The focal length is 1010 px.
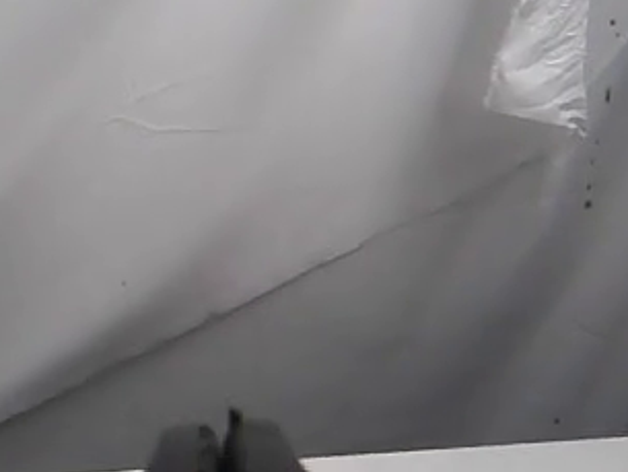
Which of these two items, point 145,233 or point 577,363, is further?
point 577,363

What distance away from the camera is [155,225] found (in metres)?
1.056

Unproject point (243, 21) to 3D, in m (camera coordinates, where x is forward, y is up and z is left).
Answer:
(1.044, 0.219, 0.072)

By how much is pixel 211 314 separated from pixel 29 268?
207mm

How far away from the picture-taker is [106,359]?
1.068 meters

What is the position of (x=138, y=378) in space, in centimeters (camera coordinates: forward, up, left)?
(109.0, -15.5, 19.1)

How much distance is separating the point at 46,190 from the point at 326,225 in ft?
1.041

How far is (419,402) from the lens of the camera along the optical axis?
1249 millimetres

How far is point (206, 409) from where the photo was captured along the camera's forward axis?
1.133 metres

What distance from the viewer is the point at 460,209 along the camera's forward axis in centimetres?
120.5

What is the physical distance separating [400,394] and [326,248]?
21.9 cm

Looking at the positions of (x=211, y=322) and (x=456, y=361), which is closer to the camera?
(x=211, y=322)

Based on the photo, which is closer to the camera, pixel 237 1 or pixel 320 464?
pixel 320 464

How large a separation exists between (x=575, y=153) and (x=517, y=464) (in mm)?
533

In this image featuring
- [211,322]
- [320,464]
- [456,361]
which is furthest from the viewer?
[456,361]

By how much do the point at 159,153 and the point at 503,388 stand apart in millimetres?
544

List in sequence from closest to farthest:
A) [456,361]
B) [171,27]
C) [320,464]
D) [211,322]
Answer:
[320,464], [171,27], [211,322], [456,361]

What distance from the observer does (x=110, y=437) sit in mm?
1091

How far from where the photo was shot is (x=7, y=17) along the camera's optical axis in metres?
0.945

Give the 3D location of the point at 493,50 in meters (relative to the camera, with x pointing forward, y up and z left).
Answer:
(1.168, 0.206, -0.198)

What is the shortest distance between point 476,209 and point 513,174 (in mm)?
60

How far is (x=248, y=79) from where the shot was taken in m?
1.061

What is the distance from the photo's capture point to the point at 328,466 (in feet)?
2.583
